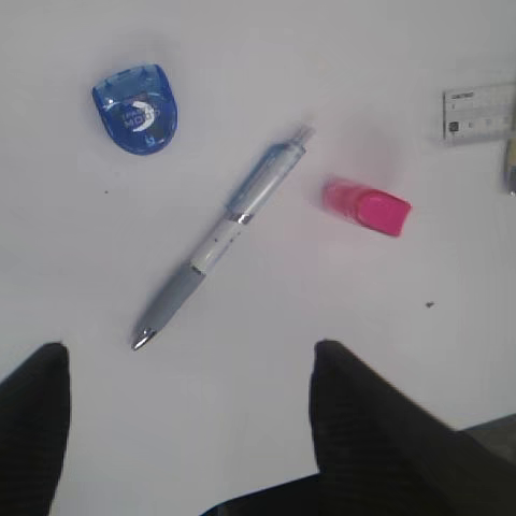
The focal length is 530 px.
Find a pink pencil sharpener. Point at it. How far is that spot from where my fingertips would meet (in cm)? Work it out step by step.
Where the fingertips would meet: pixel (191, 379), depth ~ 12.0 cm
Pink pencil sharpener: pixel (367, 208), depth ~ 25.6 cm
Ahead = object depth - fingertip depth = 25.6 - 12.0 = 13.6 cm
Right of the fingertips ~ 8.7 cm
Down from the fingertips ~ -4.7 cm
Total distance = sqrt(ahead**2 + right**2 + down**2) = sqrt(13.6**2 + 8.7**2 + (-4.7)**2) = 16.8 cm
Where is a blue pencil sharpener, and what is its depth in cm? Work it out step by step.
Location: (138, 109)
Edges: (122, 71), (155, 151)
Apparent size = sqrt((155 - 122)**2 + (151 - 71)**2) = 87 px
Real size ~ 4.1 cm
Depth = focal length * real size / apparent size = 530 * 4.1 / 87 = 25.0 cm
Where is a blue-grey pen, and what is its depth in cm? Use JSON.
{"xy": [218, 237], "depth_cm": 27.7}
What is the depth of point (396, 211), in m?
0.260
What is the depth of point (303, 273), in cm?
29.6
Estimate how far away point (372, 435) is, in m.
0.087
